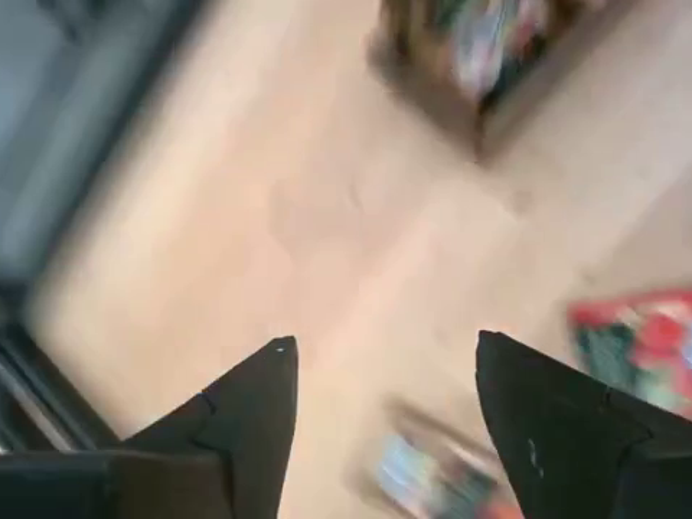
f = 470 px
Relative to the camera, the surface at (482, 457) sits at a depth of 0.27 m.
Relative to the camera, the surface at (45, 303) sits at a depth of 0.38 m.
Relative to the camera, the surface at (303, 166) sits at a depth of 0.30 m.
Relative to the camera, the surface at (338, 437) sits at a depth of 0.30 m.
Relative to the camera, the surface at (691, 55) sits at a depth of 0.23 m.
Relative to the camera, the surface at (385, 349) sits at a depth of 0.29 m.
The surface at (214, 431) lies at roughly 0.06 m from the camera.
